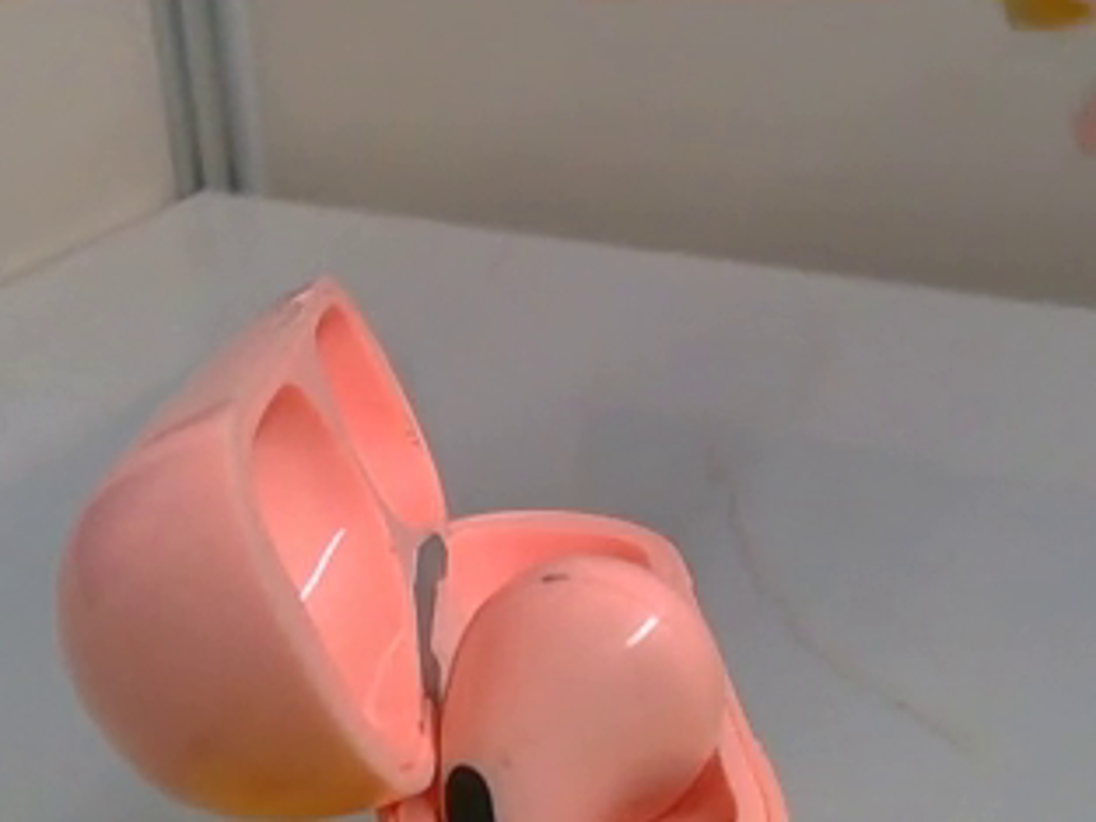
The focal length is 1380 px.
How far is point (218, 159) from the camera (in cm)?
82.5
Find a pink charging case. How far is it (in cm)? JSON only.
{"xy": [250, 645], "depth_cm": 6.2}
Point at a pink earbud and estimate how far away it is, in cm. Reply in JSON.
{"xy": [583, 704], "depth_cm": 6.9}
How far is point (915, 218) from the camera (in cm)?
68.3
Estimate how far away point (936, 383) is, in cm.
55.0
